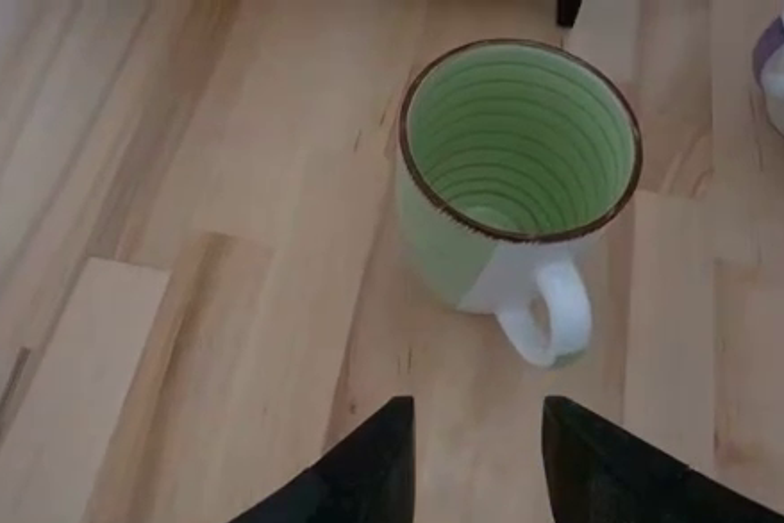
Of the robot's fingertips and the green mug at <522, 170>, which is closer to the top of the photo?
the green mug at <522, 170>
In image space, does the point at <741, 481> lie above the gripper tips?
no
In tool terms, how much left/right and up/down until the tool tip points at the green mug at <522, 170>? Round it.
3 cm to the right, 3 cm up
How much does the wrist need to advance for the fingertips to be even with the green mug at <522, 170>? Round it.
17 cm
